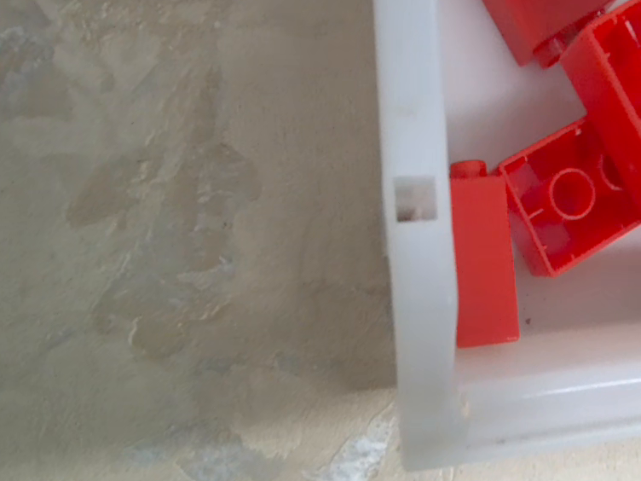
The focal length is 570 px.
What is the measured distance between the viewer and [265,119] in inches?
6.91

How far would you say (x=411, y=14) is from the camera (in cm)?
9.4

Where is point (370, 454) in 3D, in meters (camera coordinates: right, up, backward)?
(0.015, -0.058, -0.167)

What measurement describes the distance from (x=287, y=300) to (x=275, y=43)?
0.224 feet

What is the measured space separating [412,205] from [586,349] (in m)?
0.066

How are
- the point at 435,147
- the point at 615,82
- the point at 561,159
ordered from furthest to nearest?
the point at 561,159, the point at 615,82, the point at 435,147

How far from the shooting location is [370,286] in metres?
0.170

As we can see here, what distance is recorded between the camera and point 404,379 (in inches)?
4.24

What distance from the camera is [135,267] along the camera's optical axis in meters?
0.177

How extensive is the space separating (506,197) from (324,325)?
0.065 m

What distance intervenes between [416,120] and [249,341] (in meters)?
0.097

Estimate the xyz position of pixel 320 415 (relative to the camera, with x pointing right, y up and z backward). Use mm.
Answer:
(1, -47, -169)

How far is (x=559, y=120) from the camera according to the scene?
165 mm

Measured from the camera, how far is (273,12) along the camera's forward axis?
17.7 centimetres

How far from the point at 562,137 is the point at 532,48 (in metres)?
0.027

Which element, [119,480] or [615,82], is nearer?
[615,82]

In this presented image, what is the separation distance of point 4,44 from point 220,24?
0.176 ft

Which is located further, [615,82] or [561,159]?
[561,159]

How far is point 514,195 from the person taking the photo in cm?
14.2

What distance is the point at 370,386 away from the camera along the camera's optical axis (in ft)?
0.553

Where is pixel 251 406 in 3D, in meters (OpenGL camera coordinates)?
(-0.017, -0.043, -0.172)

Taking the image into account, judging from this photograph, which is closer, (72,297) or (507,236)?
(507,236)

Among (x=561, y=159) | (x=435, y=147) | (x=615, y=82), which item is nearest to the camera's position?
(x=435, y=147)
